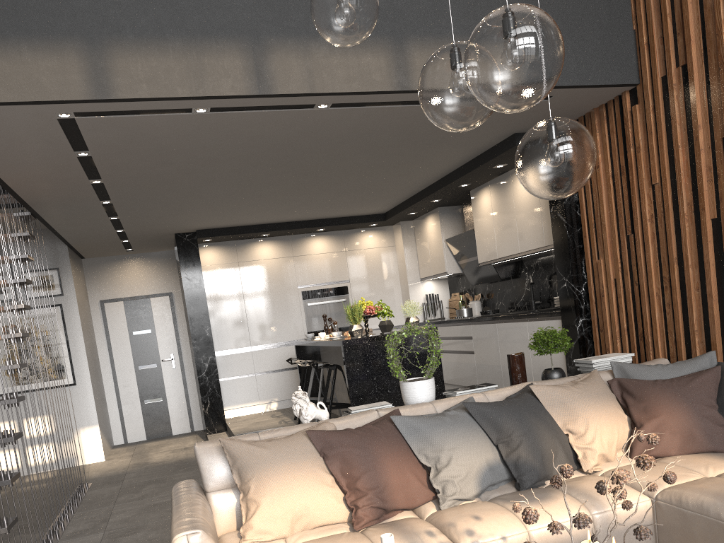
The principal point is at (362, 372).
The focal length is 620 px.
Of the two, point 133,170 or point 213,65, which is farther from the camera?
point 133,170

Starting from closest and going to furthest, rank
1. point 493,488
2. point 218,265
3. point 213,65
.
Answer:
point 493,488, point 213,65, point 218,265

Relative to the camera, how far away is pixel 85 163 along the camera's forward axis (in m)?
4.34

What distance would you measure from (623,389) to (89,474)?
5793mm

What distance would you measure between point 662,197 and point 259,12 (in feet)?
9.32

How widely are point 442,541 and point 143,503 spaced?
3.57m

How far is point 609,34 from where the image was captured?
13.6 feet

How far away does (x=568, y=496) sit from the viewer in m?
2.85

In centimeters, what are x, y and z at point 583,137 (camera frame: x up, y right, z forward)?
(67, 64, 178)

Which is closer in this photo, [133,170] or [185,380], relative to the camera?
[133,170]

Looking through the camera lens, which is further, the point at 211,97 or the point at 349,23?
the point at 211,97

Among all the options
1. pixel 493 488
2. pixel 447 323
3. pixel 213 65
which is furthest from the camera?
pixel 447 323

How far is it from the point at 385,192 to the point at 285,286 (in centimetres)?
215

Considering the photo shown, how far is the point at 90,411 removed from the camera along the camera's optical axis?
758 cm

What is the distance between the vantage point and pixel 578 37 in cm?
407

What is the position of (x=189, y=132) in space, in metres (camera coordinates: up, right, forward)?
(1.54, -1.10, 3.97)

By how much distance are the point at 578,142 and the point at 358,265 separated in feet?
22.7

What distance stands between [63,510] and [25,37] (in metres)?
3.72

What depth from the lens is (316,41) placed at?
11.7 ft

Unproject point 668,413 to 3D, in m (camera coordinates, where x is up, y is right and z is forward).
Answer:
(-0.22, 1.62, 3.27)

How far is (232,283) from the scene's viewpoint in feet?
26.7

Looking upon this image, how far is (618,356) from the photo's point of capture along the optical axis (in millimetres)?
4062

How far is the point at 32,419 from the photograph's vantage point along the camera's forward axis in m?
7.39
